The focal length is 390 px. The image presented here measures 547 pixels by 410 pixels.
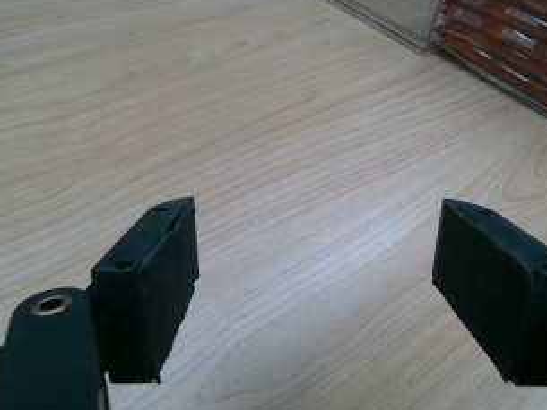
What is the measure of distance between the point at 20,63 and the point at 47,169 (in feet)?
0.43

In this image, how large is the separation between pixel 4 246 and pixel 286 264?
127mm

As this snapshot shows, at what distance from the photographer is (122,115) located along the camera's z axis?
0.799ft

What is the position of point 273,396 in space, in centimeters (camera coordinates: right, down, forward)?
(0.0, 6.6, 13.4)

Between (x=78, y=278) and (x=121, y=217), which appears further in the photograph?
(x=121, y=217)

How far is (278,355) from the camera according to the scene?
5.66 inches

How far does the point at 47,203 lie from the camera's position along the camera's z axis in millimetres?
194

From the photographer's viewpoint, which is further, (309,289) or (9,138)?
(9,138)

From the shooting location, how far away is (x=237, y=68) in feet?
0.93

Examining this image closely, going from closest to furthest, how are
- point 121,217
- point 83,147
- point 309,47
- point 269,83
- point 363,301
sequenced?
point 363,301
point 121,217
point 83,147
point 269,83
point 309,47

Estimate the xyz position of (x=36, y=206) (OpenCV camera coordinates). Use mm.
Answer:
(-116, 1, 192)

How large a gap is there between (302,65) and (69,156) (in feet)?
0.56

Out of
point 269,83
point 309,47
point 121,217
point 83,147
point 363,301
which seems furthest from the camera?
point 309,47

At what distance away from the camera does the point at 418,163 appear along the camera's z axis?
215mm

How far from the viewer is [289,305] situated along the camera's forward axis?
0.516 feet

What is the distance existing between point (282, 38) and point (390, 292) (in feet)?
0.77

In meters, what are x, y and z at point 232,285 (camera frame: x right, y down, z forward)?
(-0.017, 0.034, 0.163)

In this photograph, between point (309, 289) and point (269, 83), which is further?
point (269, 83)

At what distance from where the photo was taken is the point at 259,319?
153 mm

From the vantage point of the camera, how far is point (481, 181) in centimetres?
20.6

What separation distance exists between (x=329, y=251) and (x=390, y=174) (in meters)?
0.06

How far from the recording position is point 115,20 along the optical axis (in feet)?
1.11
